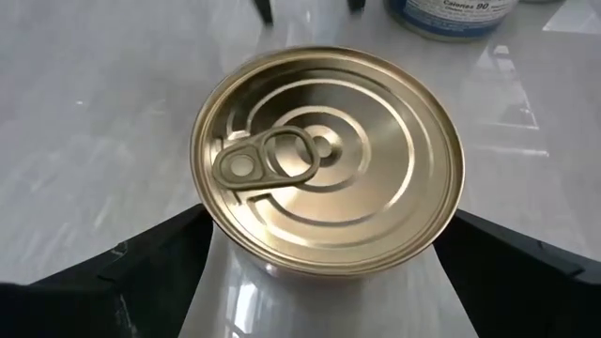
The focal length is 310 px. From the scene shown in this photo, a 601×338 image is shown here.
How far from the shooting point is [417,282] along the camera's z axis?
0.13 meters

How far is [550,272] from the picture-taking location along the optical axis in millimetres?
62

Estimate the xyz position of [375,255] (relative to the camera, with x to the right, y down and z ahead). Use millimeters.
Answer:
(21, 24, 84)

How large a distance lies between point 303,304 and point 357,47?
0.504 ft

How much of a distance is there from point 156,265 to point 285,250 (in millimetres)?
32

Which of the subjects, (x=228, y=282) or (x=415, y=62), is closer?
(x=228, y=282)

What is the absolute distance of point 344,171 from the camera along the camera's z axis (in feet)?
0.32

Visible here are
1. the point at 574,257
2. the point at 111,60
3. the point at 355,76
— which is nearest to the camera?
the point at 574,257

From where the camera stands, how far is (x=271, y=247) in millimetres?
83

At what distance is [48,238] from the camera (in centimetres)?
12.9

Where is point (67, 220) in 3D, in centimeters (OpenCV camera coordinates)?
(-10.2, 2.2, 13.2)

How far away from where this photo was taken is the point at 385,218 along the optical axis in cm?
9.0

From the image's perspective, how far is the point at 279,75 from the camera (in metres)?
0.11

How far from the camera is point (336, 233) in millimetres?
88

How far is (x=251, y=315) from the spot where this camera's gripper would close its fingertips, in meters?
0.05

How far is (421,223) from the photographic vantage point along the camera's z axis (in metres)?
0.09

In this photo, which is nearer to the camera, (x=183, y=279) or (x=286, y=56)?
(x=183, y=279)

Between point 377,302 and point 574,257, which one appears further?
point 377,302

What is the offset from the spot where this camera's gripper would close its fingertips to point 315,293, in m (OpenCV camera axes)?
(-0.004, 0.031, 0.013)

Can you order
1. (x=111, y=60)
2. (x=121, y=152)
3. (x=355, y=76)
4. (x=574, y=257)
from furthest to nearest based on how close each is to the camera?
(x=111, y=60) → (x=121, y=152) → (x=355, y=76) → (x=574, y=257)

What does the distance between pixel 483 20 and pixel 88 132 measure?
0.23 meters

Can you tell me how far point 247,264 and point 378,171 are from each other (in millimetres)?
68

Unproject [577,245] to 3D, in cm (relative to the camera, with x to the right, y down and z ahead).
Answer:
(12.5, 3.4, 13.7)

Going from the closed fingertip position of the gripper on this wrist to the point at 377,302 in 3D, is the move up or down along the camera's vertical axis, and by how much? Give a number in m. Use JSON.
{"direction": "down", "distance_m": 0.035}

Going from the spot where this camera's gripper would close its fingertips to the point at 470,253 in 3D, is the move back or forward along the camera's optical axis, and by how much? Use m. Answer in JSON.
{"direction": "back", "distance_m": 0.024}

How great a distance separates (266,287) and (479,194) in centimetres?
10.9

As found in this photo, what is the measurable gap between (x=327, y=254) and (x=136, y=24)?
0.20m
